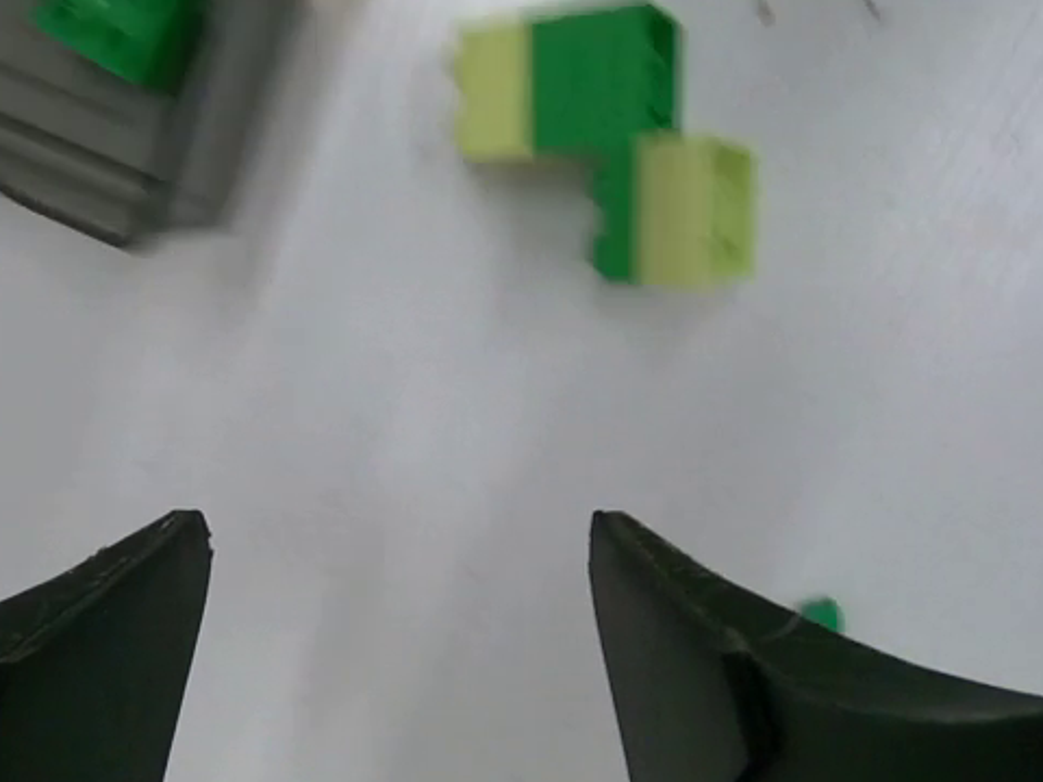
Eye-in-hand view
Tell me how long the pale yellow-green brick seen at (494,53) is, end to end.
[a] 0.032m [b] 0.017m
[a] 0.032m
What's the z-distance of the pale yellow-green brick seen at (494,53) from the camera?
[a] 0.207m [b] 0.910m [c] 0.434m [d] 0.099m
[a] 0.207m
